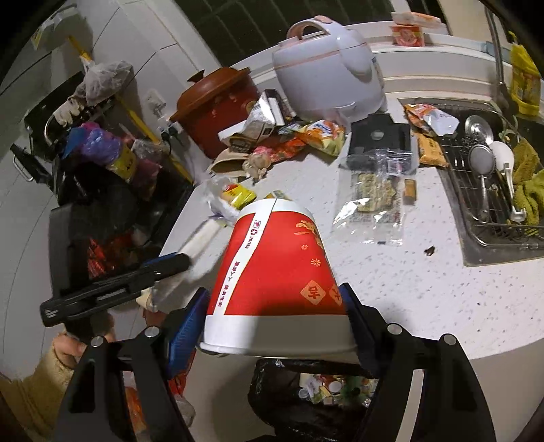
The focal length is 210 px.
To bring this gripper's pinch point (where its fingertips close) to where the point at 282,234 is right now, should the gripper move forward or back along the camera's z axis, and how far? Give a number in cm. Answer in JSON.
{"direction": "back", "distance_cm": 2.1}

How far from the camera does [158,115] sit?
612mm

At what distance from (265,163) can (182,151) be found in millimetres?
565

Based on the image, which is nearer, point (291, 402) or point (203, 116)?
point (203, 116)

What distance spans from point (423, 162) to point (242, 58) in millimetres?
638

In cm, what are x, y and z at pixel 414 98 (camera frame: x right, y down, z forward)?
(33.9, -33.2, 33.7)

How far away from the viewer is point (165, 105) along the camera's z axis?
57.6cm

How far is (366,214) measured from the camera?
0.784 ft

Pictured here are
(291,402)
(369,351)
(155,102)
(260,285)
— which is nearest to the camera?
(369,351)

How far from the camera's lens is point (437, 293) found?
15.0cm

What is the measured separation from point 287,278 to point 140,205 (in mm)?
588

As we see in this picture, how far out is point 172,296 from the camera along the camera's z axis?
311 mm

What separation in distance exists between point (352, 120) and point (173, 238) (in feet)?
1.407

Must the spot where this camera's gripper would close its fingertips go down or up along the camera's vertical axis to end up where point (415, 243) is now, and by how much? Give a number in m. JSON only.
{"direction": "up", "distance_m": 0.028}

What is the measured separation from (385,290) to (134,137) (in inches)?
35.65

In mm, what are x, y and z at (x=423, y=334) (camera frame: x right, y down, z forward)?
(135, 89, 138)

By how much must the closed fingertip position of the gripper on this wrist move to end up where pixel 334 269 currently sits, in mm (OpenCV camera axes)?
(65, 0, 90)

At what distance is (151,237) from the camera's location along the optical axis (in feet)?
2.429

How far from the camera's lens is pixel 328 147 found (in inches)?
11.62

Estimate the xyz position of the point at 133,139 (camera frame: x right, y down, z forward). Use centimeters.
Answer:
(-54.5, -37.7, 61.5)

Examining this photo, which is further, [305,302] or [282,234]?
[282,234]

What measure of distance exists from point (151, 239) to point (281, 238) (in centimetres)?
80.6

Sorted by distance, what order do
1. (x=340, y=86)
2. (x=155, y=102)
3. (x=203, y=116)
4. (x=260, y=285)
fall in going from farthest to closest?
(x=155, y=102)
(x=203, y=116)
(x=340, y=86)
(x=260, y=285)

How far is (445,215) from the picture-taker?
0.185m

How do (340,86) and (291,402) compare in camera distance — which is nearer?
(340,86)

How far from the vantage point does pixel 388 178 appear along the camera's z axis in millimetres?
229

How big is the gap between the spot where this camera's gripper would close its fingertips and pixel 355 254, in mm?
126
